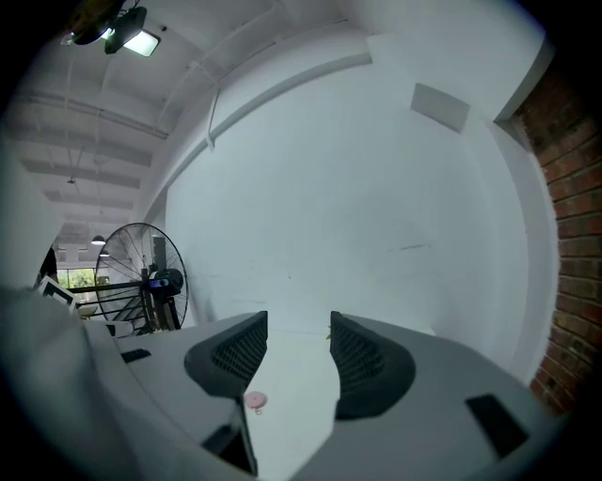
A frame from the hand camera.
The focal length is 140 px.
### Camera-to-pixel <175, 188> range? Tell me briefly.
Estimated at 45.7 inches.

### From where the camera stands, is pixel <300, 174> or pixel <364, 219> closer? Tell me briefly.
Should be pixel <364, 219>.

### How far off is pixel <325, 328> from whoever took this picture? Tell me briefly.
Somewhere near 20.1 inches.

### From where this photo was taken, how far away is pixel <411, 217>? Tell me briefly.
Maybe 15.7 inches.

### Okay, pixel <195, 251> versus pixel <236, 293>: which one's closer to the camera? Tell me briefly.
Going with pixel <236, 293>.

